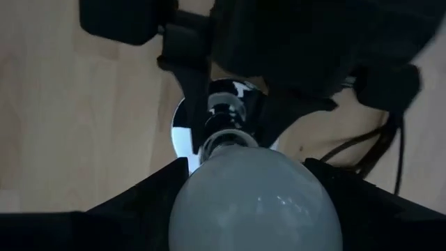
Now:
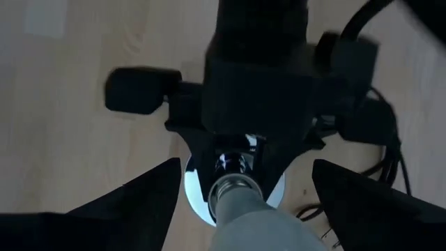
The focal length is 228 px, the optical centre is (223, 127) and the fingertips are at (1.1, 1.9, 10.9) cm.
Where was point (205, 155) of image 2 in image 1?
[198, 104]
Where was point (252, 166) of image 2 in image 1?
[245, 122]
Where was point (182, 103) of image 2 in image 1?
[180, 38]
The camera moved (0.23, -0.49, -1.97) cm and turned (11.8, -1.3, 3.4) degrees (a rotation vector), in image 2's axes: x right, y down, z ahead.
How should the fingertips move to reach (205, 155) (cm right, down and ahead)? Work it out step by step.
In image 1: (198, 104)
Lens distortion: small
Corrected for the turn = (198, 104) rotated by (-11.8, 1.3, -3.4) degrees = (203, 152)
Parallax in y = 152 - 155 = -3 px, too small to triangulate
Depth ~ 17.2 cm
Right of the camera = (x - centre x) * depth / focal length = (205 - 223) * 17.2 / 228 = -1.4 cm
Down from the camera = (y - centre y) * depth / focal length = (155 - 127) * 17.2 / 228 = 2.1 cm
Offset = (right, down, depth) - fingertips = (-1.4, 2.1, 17.2) - (1.1, 1.9, 10.9) = (-2.5, 0.2, 6.3) cm
Is that point where the fingertips would close? no
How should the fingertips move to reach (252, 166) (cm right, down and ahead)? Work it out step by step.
In image 1: (245, 122)
Lens distortion: small
Corrected for the turn = (245, 122) rotated by (-11.8, 1.3, -3.4) degrees = (252, 168)
Parallax in y = 168 - 166 = 2 px, too small to triangulate
Depth ~ 18.7 cm
Right of the camera = (x - centre x) * depth / focal length = (252 - 223) * 18.7 / 228 = 2.4 cm
Down from the camera = (y - centre y) * depth / focal length = (166 - 127) * 18.7 / 228 = 3.2 cm
Offset = (right, down, depth) - fingertips = (2.4, 3.2, 18.7) - (1.1, 1.9, 10.9) = (1.3, 1.3, 7.8) cm
Is that point where the fingertips would close? no
